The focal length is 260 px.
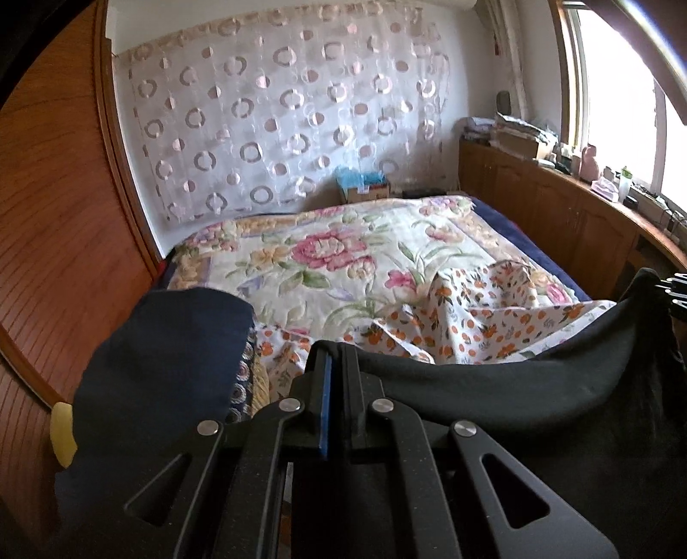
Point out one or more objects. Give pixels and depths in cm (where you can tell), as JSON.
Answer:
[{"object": "floral bedspread", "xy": [326, 266], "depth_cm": 79.3}, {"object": "black garment", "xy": [514, 386]}, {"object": "wooden wardrobe", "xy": [56, 215]}]

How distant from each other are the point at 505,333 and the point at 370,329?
0.316 metres

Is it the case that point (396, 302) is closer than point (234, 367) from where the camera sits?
No

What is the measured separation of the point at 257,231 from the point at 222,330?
35.48 inches

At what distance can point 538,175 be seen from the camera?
107.0cm

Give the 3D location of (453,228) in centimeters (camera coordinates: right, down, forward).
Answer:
(45.2, -23.6, 94.1)

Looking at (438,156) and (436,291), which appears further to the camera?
(438,156)

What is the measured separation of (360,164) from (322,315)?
138.5 cm

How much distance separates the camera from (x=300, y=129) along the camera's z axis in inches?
56.85

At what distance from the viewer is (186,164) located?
4.564 feet

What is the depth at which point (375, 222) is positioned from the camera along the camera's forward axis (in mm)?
1002

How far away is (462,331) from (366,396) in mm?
501

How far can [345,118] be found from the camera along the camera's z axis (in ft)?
4.789

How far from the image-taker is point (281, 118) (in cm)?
137.3

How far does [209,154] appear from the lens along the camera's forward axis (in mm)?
1391

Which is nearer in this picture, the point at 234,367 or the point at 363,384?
the point at 363,384

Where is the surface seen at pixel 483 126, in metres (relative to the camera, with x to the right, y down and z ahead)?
(1.045, -1.161, 1.413)

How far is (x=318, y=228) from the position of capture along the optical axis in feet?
3.242
